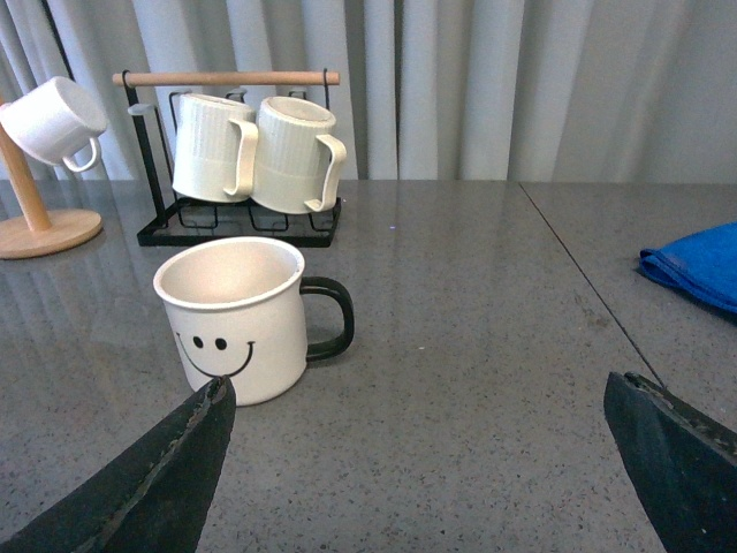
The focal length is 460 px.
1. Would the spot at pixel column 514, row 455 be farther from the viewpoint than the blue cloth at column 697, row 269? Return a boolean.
false
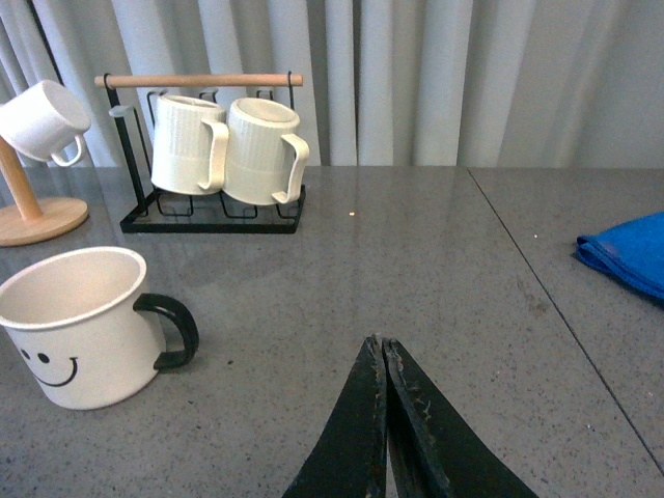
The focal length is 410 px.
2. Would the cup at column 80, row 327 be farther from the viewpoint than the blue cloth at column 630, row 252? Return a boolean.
false
